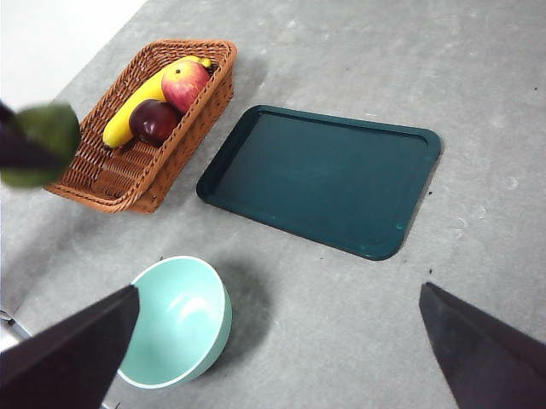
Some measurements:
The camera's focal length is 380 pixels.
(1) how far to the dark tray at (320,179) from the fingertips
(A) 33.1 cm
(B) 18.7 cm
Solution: (A) 33.1 cm
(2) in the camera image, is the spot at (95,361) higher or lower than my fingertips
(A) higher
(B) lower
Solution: (B) lower
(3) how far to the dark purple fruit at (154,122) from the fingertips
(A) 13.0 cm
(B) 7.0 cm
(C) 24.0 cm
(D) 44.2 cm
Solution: (D) 44.2 cm
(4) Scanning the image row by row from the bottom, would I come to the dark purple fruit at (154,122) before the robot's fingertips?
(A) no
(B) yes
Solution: (A) no
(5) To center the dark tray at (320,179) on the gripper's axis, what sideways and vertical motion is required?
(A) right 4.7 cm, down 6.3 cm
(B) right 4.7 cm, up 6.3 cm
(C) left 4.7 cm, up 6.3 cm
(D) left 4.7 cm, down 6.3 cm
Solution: (A) right 4.7 cm, down 6.3 cm
